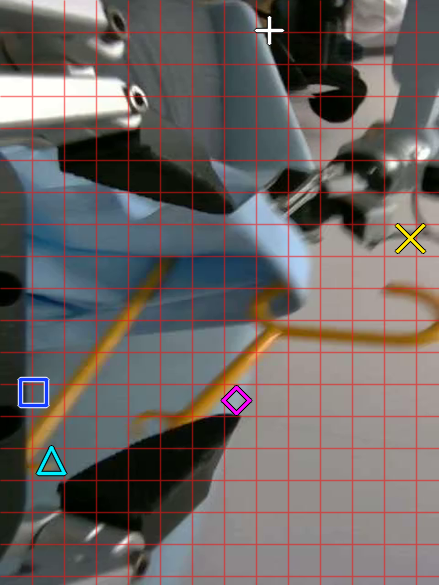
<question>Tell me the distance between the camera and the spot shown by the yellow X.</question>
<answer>101.6 centimetres</answer>
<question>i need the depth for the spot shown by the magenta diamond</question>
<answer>62.0 centimetres</answer>
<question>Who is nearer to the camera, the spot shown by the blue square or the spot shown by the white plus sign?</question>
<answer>the spot shown by the blue square</answer>
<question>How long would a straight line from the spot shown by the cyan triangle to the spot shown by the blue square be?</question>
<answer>14.5 centimetres</answer>
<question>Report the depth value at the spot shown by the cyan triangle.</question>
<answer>53.7 centimetres</answer>
